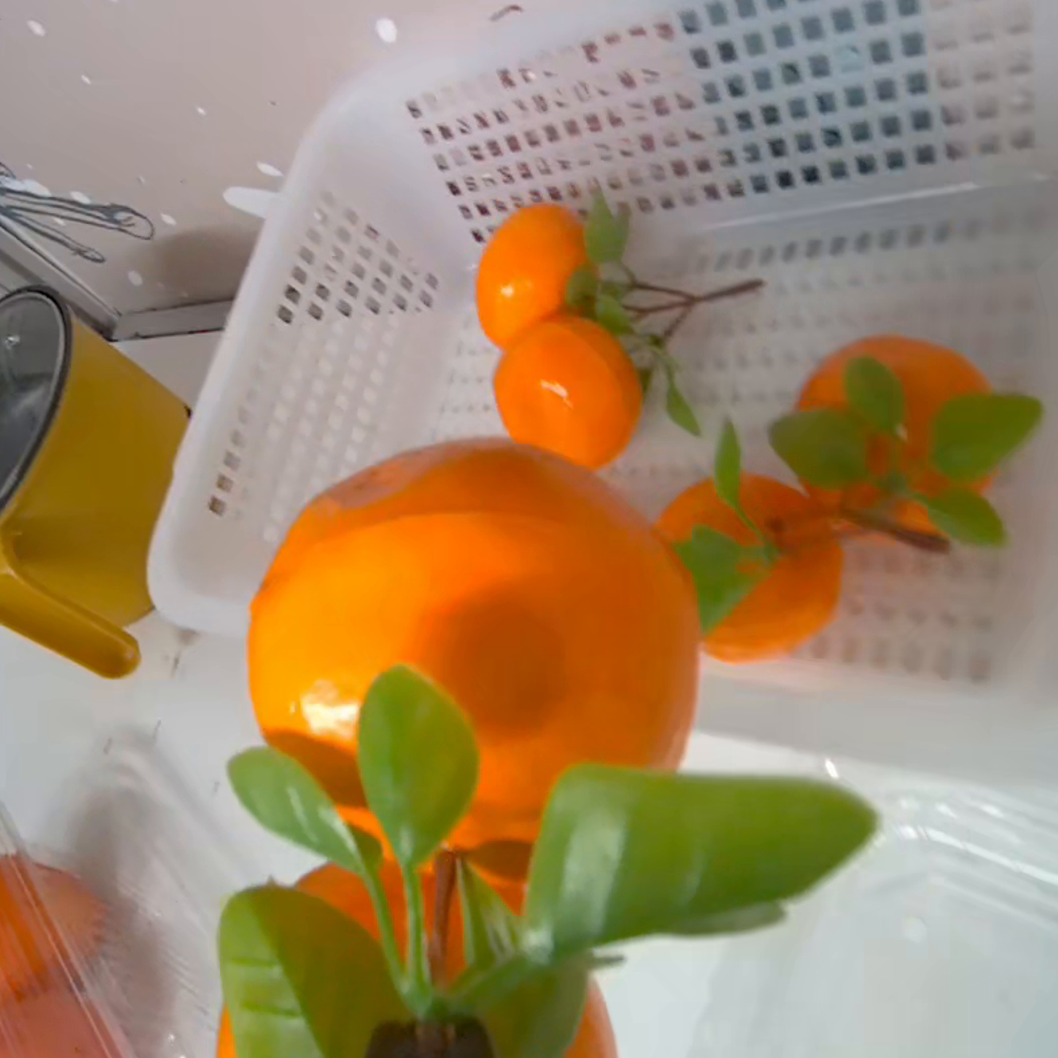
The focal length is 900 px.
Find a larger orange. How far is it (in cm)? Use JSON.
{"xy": [475, 565], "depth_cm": 10.4}
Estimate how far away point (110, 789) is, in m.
0.509
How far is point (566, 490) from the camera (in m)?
0.112
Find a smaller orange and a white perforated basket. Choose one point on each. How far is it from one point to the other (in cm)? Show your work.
Smaller orange: at (563, 369), depth: about 35.7 cm
White perforated basket: at (921, 106), depth: about 33.2 cm
Gap across the image: about 15.4 cm
Depth gap = 35.7 - 33.2 = 2.5 cm
Distance = sqrt(gap across the image^2 + depth gap^2) = sqrt(15.4^2 + 2.5^2) = 15.6 cm
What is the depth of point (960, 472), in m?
0.259
